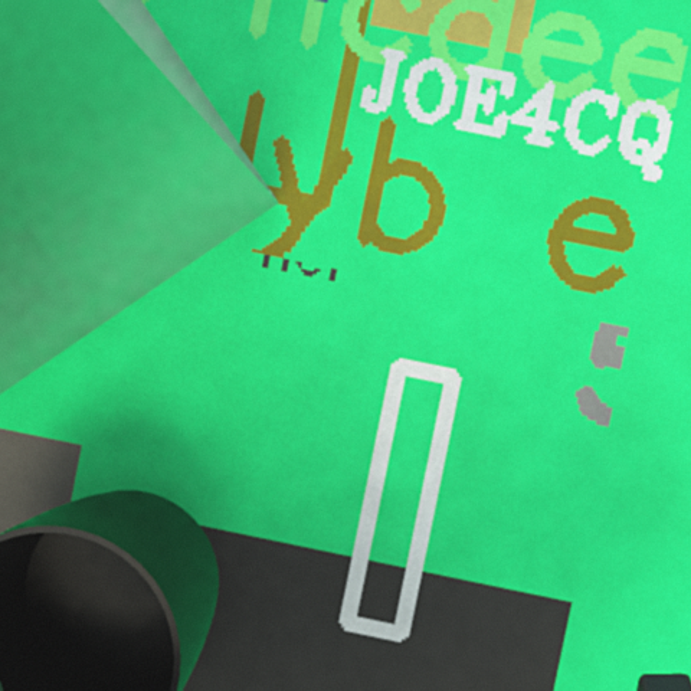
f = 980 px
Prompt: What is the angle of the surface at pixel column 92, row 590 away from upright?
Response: approximately 90 deg

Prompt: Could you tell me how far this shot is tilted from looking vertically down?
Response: approximately 3 deg

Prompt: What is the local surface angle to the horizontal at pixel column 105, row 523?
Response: approximately 90 deg

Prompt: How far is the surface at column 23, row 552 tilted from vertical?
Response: approximately 4 deg

